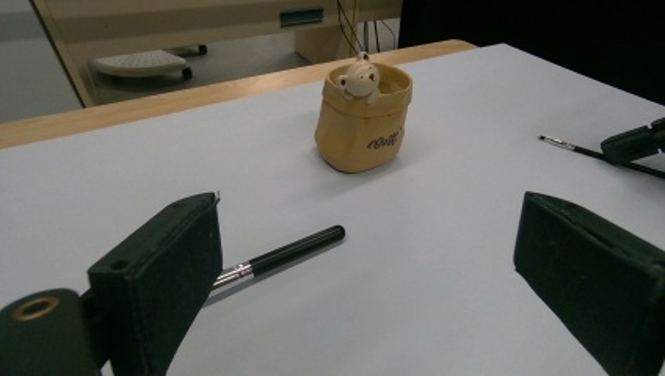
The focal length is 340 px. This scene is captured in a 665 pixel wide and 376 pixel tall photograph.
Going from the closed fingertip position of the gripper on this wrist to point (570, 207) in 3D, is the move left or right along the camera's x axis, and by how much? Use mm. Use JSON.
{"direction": "right", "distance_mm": 45}

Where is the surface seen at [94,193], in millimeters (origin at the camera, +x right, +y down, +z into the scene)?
(-198, 4, 280)

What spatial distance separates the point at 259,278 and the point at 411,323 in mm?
103

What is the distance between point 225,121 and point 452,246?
268mm

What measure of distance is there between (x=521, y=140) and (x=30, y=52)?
4.438 feet

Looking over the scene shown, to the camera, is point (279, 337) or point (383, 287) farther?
point (383, 287)

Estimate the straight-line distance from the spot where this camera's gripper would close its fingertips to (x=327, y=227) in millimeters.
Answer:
154

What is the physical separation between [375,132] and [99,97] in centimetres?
177.3

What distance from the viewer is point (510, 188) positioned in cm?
31.5

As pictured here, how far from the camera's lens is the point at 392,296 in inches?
8.80

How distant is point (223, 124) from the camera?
37.0 centimetres

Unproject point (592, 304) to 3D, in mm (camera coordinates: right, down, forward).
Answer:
(52, 23, 68)

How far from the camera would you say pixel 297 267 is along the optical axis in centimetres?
23.8

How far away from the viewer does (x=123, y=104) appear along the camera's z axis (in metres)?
0.422

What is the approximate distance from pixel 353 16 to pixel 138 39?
944 millimetres

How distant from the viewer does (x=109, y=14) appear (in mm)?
1139

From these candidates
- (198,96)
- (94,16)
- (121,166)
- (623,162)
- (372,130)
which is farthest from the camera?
(94,16)

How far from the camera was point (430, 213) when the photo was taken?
284mm

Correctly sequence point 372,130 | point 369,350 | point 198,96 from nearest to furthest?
point 369,350
point 372,130
point 198,96

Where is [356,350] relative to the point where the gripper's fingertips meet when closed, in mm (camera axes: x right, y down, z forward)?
(4, 86, 83)

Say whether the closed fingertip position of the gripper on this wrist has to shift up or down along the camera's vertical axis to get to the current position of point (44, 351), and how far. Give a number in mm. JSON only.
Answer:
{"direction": "down", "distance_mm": 16}

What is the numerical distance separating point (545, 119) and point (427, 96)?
0.147 metres

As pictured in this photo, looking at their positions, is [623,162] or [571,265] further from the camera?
[623,162]

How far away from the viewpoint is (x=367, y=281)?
232mm

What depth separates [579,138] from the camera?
1.284 feet

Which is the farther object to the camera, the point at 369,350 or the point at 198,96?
the point at 198,96

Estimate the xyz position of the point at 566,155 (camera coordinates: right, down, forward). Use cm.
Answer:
(25.0, -3.5, 36.2)
